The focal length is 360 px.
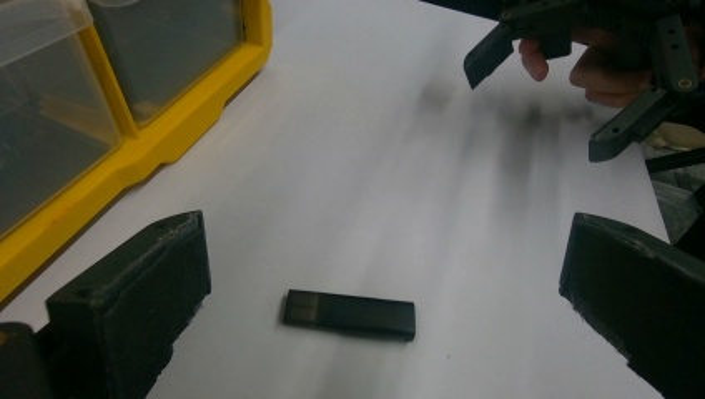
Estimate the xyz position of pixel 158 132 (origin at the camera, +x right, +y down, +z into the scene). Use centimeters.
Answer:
(-10.7, -3.7, 20.0)

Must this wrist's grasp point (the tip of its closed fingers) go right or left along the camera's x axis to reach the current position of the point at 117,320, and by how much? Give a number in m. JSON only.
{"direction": "left", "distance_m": 0.048}

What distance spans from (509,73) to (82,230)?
36.0 centimetres

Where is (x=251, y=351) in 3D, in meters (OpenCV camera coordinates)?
(-0.044, 0.067, 0.158)

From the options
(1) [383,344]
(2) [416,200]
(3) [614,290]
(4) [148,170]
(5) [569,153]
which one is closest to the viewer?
(3) [614,290]

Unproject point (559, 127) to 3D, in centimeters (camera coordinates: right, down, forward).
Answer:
(17.5, -6.0, 30.1)

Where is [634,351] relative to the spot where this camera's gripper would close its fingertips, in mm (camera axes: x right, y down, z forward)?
(45, 23, -43)

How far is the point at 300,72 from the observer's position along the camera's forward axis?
0.30 meters

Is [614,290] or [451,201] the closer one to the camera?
[614,290]

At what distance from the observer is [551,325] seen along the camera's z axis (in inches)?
7.29

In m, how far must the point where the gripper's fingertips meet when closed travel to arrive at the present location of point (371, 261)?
0.09

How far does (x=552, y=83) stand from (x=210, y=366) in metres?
0.37

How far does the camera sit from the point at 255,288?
0.18m

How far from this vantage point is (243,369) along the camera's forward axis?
0.502 ft

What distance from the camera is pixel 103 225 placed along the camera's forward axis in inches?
7.37

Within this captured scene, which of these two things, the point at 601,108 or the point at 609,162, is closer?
the point at 609,162

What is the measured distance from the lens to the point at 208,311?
166 mm

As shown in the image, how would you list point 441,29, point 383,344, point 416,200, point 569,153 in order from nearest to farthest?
point 383,344
point 416,200
point 569,153
point 441,29

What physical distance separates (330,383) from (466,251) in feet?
0.34

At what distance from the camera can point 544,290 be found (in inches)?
7.80

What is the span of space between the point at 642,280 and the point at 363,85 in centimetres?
26.3

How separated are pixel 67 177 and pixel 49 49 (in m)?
0.06

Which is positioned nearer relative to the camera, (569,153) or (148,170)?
(148,170)

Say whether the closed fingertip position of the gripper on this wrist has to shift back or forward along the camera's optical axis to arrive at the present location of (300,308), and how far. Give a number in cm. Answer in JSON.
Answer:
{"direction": "forward", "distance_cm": 5.3}

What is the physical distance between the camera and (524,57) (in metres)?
0.26

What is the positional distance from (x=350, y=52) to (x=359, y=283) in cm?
23.1

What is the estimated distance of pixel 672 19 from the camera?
0.619 ft
